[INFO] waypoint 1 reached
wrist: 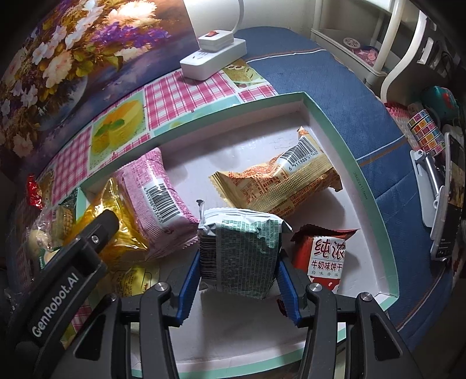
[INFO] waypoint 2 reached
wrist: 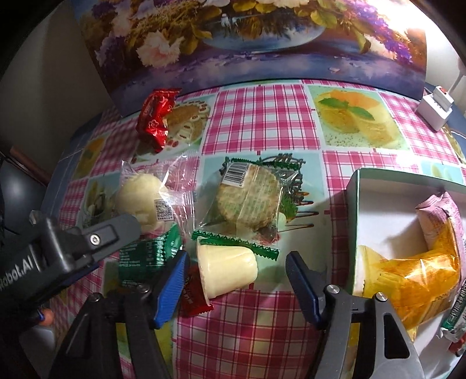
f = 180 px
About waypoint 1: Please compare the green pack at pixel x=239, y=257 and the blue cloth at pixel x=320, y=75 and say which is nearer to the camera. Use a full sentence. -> Depth-wise, of the green pack at pixel x=239, y=257 and the blue cloth at pixel x=320, y=75, the nearer is the green pack.
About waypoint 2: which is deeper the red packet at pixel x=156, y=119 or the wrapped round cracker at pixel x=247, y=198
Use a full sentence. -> As for the red packet at pixel x=156, y=119 and the wrapped round cracker at pixel x=247, y=198, the farther away is the red packet.
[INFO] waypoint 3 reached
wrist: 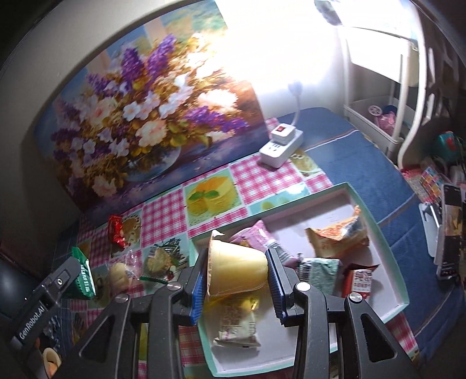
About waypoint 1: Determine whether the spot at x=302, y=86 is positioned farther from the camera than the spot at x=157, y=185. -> yes
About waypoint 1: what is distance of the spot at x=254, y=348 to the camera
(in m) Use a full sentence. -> In camera coordinates, the spot at x=254, y=348 has a depth of 0.127 m.
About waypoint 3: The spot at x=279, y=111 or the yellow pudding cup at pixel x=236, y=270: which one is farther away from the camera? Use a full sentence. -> Of the spot at x=279, y=111 and the yellow pudding cup at pixel x=236, y=270, the one farther from the camera is the spot at x=279, y=111.
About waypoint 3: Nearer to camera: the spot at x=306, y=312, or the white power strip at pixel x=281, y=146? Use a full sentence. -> Checking the spot at x=306, y=312 against the white power strip at pixel x=281, y=146, the one with less depth is the spot at x=306, y=312.
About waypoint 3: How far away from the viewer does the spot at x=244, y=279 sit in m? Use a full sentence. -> The distance between the camera and the spot at x=244, y=279 comes out to 0.098 m.
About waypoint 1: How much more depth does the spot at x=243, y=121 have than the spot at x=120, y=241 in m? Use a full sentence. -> Taking the spot at x=120, y=241 as the reference, the spot at x=243, y=121 is farther away by 0.060 m.
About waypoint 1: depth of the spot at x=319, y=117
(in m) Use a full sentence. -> From the lens, the spot at x=319, y=117 is about 0.156 m away.
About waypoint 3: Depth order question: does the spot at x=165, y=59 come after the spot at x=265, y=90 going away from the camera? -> no
